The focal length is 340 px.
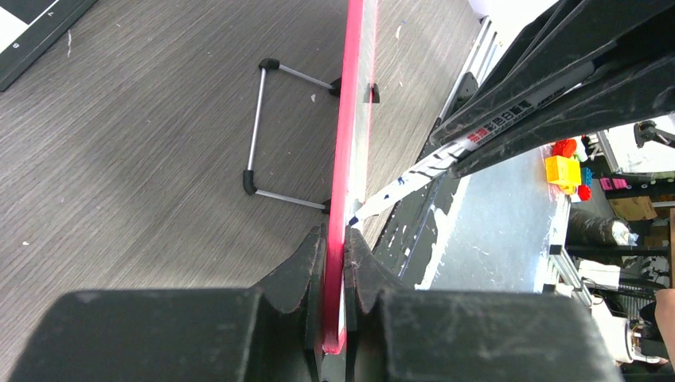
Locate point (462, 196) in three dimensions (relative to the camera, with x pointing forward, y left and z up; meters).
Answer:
(0.622, -0.228, -0.005)

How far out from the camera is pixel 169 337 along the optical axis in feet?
0.103

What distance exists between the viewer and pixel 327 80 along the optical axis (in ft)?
1.466

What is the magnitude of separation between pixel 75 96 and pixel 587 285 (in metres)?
4.205

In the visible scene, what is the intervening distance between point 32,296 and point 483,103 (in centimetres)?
31.5

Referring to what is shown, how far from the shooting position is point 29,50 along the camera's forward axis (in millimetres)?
240

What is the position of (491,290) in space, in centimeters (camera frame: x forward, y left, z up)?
(64.9, -29.3, -18.4)

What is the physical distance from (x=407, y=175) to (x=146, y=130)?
0.253m

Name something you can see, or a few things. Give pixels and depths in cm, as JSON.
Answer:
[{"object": "marker", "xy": [477, 139], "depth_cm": 15.0}]

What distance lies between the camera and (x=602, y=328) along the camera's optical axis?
91.1cm

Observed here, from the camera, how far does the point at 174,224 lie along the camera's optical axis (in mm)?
309

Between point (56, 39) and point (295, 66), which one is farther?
point (295, 66)

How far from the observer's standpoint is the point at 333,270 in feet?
0.309

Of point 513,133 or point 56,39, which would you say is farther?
point 56,39

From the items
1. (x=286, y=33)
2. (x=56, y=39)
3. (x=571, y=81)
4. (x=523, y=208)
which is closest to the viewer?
(x=571, y=81)

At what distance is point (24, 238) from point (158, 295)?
294 mm

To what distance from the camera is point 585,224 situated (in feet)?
9.931

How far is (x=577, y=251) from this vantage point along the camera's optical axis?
10.174 ft
